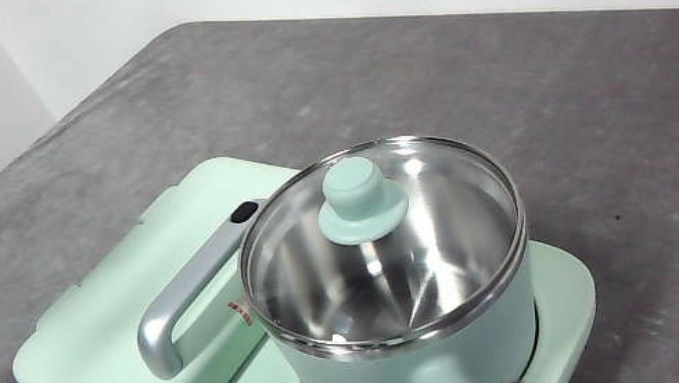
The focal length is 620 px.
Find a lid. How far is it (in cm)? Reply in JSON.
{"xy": [392, 239], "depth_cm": 32.8}
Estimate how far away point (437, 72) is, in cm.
70.7
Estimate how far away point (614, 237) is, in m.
0.467
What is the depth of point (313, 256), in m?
0.365
